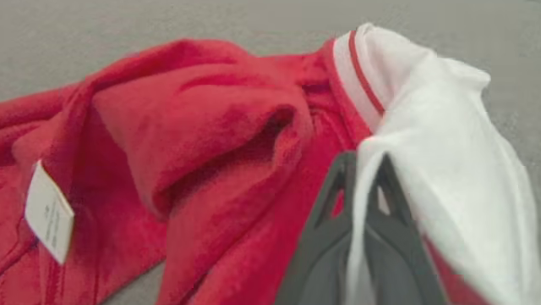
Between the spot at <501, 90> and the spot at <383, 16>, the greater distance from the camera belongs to the spot at <383, 16>.
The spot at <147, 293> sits 182 mm from the camera.
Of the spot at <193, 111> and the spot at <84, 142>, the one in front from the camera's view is the spot at <193, 111>.
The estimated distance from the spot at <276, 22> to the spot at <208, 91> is 200 mm.
